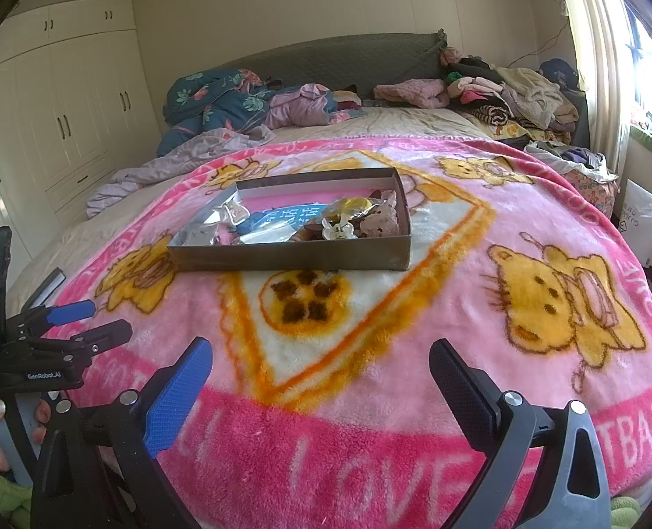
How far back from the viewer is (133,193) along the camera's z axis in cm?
91.3

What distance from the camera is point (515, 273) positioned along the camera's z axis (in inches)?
9.39

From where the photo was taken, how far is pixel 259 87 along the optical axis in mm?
1327

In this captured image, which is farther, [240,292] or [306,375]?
[240,292]

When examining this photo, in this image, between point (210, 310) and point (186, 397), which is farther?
point (210, 310)

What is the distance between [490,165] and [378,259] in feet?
1.467

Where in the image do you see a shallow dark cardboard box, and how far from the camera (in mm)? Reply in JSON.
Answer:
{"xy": [288, 259], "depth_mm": 288}

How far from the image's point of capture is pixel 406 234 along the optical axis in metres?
0.262

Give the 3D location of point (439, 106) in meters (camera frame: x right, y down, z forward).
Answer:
(0.727, -1.004, 1.389)

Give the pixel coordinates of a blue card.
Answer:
[278,215]

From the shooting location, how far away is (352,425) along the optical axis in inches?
6.35

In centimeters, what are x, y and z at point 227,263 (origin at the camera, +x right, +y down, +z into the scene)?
(-11.7, -0.1, 30.7)

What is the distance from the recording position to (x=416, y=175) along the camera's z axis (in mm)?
476

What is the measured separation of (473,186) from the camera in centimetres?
42.1

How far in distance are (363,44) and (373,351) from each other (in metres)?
2.180

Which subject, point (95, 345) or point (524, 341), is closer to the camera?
point (95, 345)

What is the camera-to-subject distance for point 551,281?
0.218m

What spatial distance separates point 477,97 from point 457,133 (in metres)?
0.750

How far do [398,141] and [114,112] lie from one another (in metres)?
2.664
